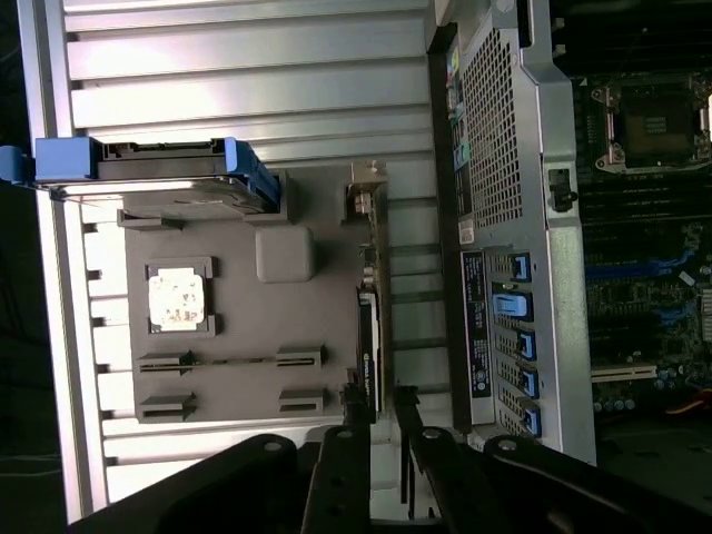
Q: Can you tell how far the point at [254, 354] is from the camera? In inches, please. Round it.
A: Around 14 inches
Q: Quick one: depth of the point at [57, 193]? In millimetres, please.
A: Around 225 millimetres
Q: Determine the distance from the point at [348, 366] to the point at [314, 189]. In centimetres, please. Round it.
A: Around 15 centimetres
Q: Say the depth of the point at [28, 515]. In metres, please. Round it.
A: Around 1.22 metres
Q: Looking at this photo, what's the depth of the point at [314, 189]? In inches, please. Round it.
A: Around 14 inches
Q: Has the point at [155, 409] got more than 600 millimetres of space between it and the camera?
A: No
